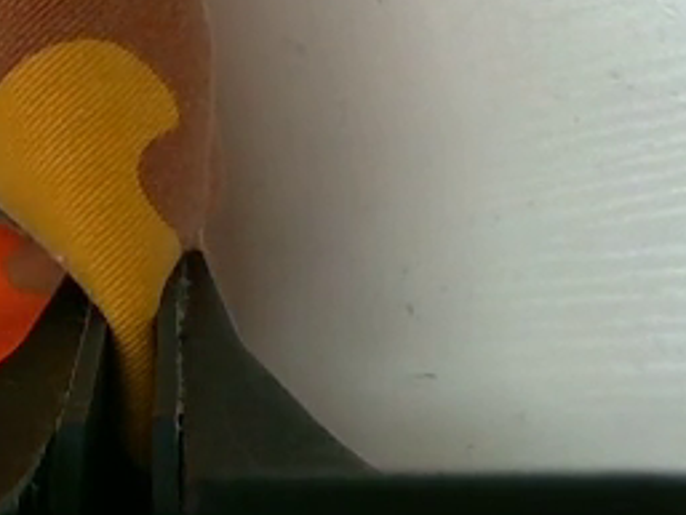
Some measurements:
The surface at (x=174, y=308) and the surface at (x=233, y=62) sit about 5.1 inches from each other.
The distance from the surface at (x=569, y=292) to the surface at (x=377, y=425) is 2.0 inches.
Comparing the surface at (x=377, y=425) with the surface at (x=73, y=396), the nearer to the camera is the surface at (x=73, y=396).
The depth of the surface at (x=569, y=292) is 8.6 inches.
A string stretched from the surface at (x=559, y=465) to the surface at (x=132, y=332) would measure 5.2 inches.
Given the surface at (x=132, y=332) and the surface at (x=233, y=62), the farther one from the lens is the surface at (x=233, y=62).
